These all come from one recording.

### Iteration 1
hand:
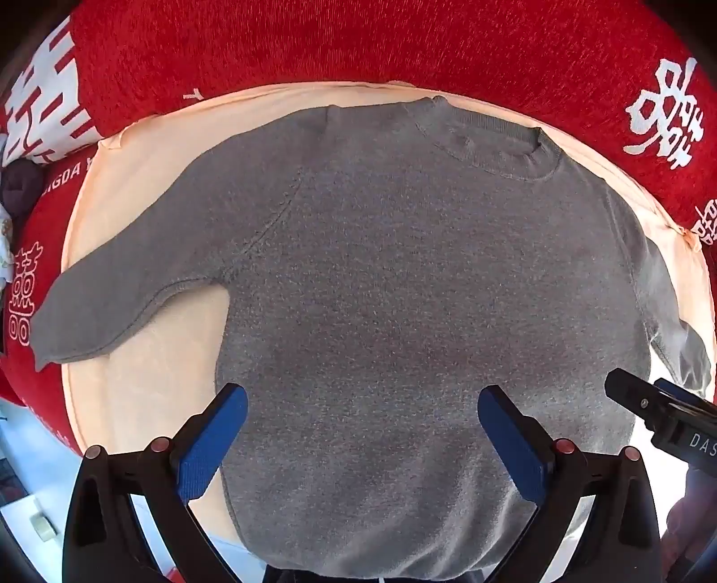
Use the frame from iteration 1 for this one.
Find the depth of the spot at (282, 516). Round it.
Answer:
~16 cm

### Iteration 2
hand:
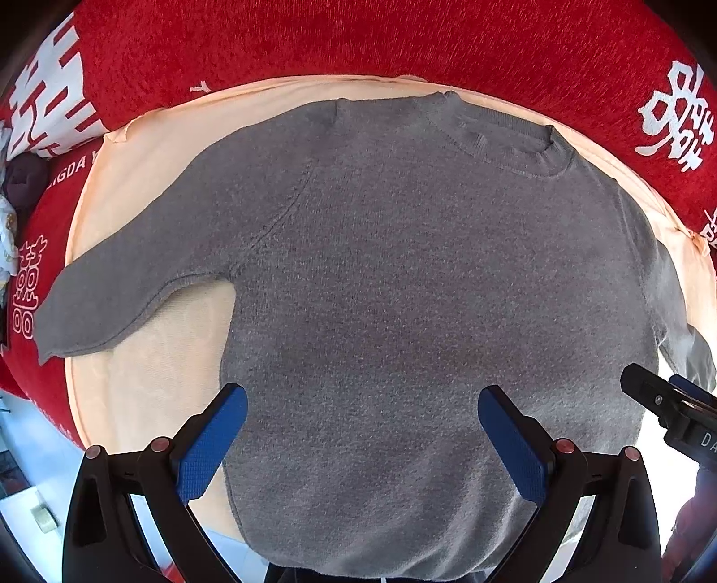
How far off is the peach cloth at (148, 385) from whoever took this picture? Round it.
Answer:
~19 cm
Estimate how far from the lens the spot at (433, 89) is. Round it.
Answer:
~21 cm
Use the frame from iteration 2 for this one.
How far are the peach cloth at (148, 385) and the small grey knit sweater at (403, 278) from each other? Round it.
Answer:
~23 cm
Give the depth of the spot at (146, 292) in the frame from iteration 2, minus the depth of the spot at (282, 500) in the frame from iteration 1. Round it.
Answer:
3 cm
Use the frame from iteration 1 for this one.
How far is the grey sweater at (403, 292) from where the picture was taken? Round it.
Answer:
~20 cm
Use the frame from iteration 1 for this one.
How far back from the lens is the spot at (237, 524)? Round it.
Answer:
~16 cm
